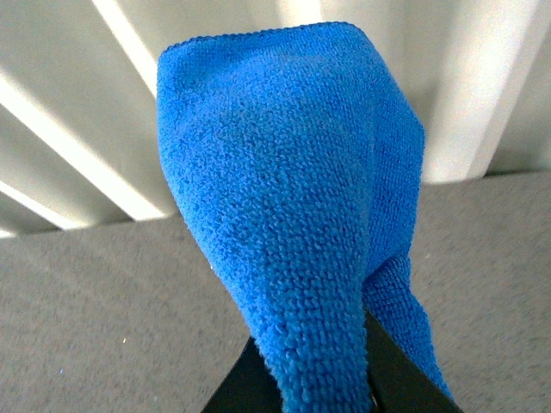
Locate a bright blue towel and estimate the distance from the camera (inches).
(284, 190), 3.1 inches
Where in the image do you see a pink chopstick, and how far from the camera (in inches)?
not found
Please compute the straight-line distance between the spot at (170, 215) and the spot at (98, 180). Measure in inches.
4.4 inches
